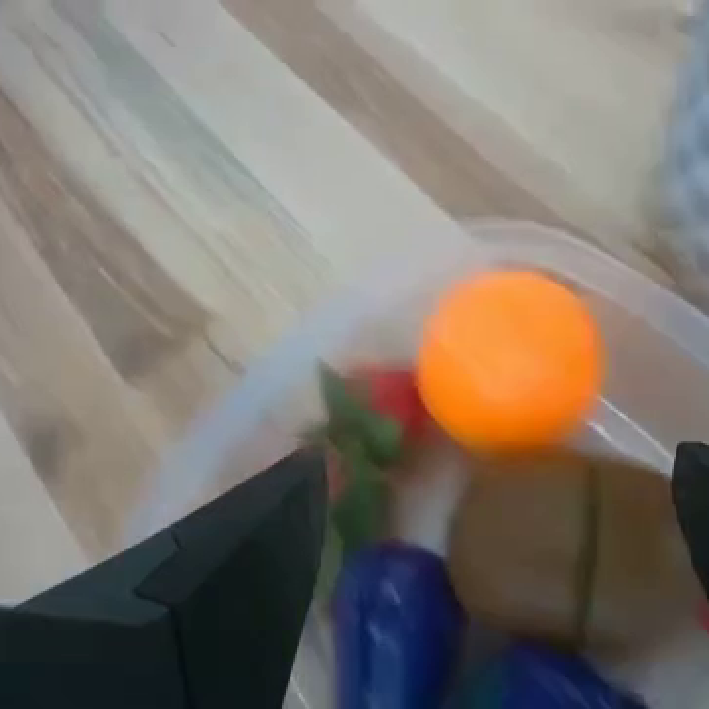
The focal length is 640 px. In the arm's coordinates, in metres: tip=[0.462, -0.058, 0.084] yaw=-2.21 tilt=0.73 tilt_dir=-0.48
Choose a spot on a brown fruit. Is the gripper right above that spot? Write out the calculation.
Brown fruit: at (568, 558)
Where the gripper would land: (512, 506)
Gap right in the image ≈ 0.013 m
Gap up in the image ≈ -0.012 m
Image right, in the arm's axes = (cos(yaw), sin(yaw)) = (cos(-2.21), sin(-2.21)) = (-0.597, -0.803)
Image up, in the arm's axes = (-sin(yaw), cos(yaw)) = (0.803, -0.597)
Move = gap right · image right + gap up · image up = 0.013 · (-0.597, -0.803) + (-0.012) · (0.803, -0.597) = (-0.017, -0.003) m
Target = tip + move = (0.462, -0.058) + (-0.017, -0.003) = (0.445, -0.061) m
Distance to move = √((-0.017)² + (-0.003)²) = 0.017 m
Lined up (within 0.02 m)? 0.017 < 0.02, so yes
